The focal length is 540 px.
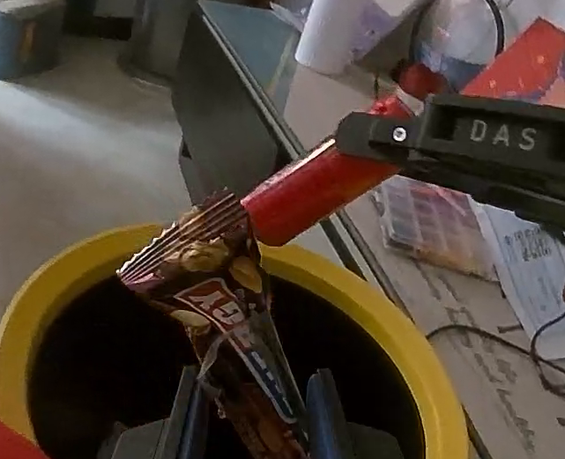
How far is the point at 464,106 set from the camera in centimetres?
14.7

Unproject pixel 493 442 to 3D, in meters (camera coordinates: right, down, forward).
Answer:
(0.178, 0.176, 0.404)

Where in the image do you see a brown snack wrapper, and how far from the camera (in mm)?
(236, 344), 113 mm

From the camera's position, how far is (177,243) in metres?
0.12

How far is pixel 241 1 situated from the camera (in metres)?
1.78

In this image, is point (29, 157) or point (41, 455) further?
point (29, 157)

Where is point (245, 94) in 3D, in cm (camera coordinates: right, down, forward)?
(-6.1, -22.5, 88.4)

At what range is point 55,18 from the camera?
1.58 meters

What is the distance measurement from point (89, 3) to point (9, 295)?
1.38 m

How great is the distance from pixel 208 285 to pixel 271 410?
0.03 m

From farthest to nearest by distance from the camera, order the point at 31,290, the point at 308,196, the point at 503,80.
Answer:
the point at 503,80
the point at 31,290
the point at 308,196

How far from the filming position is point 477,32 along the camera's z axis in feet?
3.04

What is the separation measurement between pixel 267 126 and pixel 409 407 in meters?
0.55

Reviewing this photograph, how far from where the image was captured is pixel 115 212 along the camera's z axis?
3.934 feet

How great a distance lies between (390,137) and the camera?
0.643ft

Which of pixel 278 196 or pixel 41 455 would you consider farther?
pixel 278 196

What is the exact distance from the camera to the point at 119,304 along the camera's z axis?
1.153 ft

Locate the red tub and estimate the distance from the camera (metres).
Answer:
[315,195], 0.245 metres

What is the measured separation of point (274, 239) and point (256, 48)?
0.83 m

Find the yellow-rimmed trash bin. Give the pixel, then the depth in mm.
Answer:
(51,292), 288 mm
